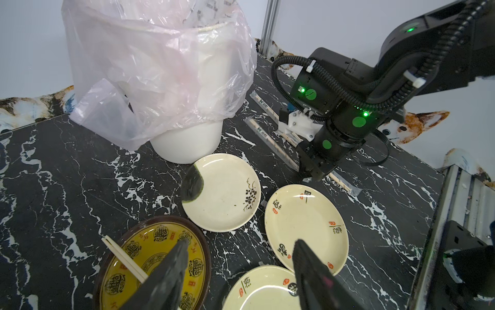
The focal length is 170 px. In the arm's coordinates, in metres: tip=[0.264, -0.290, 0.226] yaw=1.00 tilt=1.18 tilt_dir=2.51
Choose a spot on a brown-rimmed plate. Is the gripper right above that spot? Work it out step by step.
Brown-rimmed plate: pixel (155, 230)
Going straight down, the gripper lands at: (221, 286)
Offset right in the picture ≈ -0.113 m
Offset up in the picture ≈ 0.068 m
Picture right, in the arm's axes = (cos(yaw), sin(yaw)) = (cos(1.00), sin(1.00)) = (0.540, 0.841)
Picture up, in the arm's axes = (-sin(yaw), cos(yaw)) = (-0.841, 0.540)
Move = offset right · picture right + offset up · picture up = -0.113 · (0.540, 0.841) + 0.068 · (-0.841, 0.540) = (-0.118, -0.058) m
New position = tip + move = (0.264, -0.290) + (-0.118, -0.058) = (0.146, -0.348) m
Length of the move = √((-0.118)² + (-0.058)²) = 0.131 m
Lined up (within 0.02 m)? 0.131 ≥ 0.02, so no
